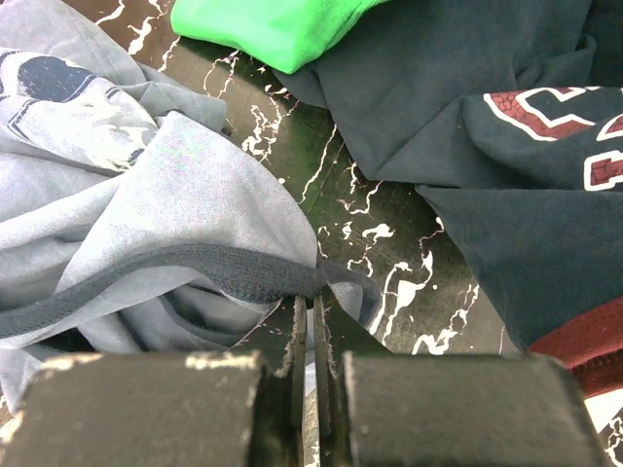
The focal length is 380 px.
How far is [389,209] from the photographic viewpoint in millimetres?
285

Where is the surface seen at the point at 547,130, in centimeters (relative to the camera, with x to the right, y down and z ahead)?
(13.3, -6.1, 21.7)

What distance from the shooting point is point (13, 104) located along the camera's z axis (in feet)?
0.53

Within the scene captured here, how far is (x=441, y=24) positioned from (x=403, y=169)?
0.314 feet

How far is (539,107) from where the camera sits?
9.02 inches

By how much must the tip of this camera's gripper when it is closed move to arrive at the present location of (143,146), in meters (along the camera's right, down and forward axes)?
(-0.070, -0.057, 0.009)

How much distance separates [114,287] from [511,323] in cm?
16.5

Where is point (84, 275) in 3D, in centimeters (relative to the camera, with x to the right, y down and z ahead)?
(-8.3, 1.4, 13.6)

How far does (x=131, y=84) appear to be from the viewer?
25.1 centimetres

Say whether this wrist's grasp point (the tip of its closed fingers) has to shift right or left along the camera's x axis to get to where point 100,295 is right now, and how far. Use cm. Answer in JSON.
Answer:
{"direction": "left", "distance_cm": 8.0}

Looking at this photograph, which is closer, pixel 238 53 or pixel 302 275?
pixel 302 275

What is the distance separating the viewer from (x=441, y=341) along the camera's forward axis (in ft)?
0.89

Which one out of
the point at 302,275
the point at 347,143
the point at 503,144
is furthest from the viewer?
the point at 347,143

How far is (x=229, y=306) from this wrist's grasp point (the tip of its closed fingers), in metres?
0.10

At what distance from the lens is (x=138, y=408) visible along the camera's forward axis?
3.2cm

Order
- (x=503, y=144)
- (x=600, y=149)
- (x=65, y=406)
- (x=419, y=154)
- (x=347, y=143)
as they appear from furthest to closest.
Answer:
(x=347, y=143) → (x=419, y=154) → (x=503, y=144) → (x=600, y=149) → (x=65, y=406)

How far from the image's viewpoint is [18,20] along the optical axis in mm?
247

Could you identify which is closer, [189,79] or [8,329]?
[8,329]

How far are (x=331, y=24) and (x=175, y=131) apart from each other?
0.384 feet

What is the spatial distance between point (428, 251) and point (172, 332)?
0.605ft

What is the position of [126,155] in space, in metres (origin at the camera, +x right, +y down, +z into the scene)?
(-0.078, -0.034, 0.156)

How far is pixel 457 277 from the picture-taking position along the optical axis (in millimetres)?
281

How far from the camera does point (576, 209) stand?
0.476 feet

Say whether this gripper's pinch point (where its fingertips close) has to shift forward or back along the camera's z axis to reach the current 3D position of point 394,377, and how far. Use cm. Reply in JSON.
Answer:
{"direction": "back", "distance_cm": 11.6}

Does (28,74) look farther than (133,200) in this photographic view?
Yes

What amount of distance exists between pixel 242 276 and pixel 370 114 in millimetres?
191

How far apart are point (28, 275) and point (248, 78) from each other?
0.674 feet
